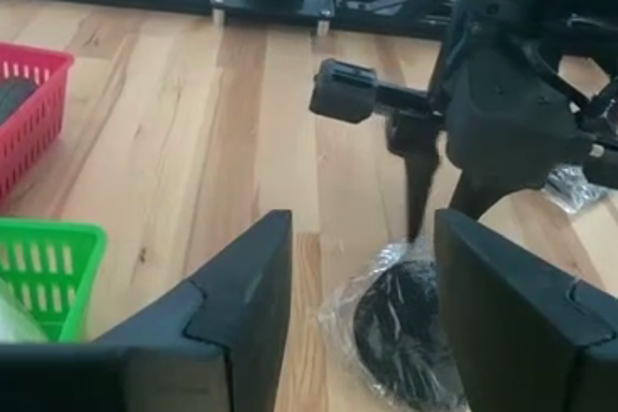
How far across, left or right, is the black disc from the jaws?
32 millimetres right
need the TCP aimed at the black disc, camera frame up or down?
down
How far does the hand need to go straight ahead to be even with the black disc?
roughly 121 millimetres
